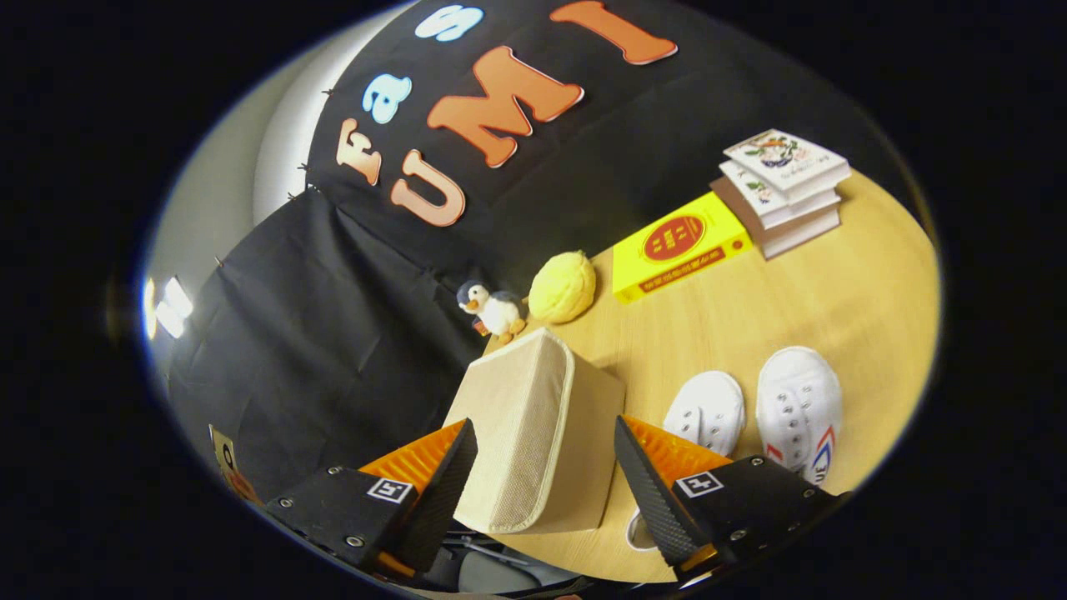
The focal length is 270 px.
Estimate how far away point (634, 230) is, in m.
0.699
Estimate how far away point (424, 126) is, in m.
0.565
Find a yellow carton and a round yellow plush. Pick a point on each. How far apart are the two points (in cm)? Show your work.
Yellow carton: at (698, 236), depth ≈ 39.5 cm
Round yellow plush: at (564, 280), depth ≈ 53.8 cm
Gap in the image plane ≈ 23.2 cm
Depth gap = 53.8 - 39.5 = 14.3 cm
Distance = sqrt(gap in the image plane^2 + depth gap^2) = sqrt(23.2^2 + 14.3^2) = 27.3 cm
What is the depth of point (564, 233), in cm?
78.5
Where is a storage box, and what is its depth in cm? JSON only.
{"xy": [538, 401], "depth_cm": 24.5}
